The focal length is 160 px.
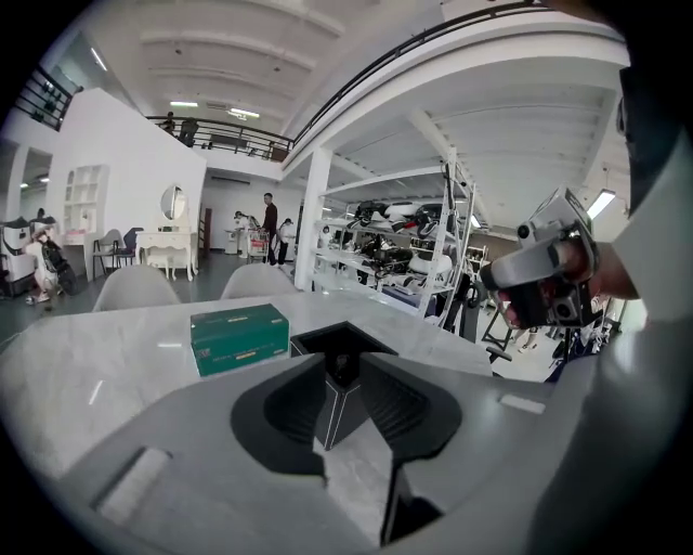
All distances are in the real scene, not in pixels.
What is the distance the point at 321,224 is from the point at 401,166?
85.91 inches

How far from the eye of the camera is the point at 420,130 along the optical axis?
1.497 meters

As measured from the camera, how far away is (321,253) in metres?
2.402

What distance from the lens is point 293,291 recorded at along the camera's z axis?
810 millimetres

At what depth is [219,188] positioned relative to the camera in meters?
3.881

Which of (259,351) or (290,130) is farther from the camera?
(290,130)

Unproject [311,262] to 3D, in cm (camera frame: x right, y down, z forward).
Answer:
(-58.3, -19.2, 273.8)

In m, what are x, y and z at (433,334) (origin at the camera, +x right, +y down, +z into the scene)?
(0.291, 0.200, 0.484)

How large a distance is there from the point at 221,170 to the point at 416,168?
4.880m

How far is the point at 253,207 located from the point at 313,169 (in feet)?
11.118

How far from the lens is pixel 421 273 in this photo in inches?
46.32

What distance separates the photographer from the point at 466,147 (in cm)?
171.3

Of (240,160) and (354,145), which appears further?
(240,160)

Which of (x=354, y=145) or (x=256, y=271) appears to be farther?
(x=354, y=145)

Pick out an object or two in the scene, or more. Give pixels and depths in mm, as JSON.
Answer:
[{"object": "holder", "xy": [344, 345], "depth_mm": 227}]

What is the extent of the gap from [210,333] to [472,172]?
383.1 centimetres

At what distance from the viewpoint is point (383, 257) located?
1.475 m

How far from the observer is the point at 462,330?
0.857 meters
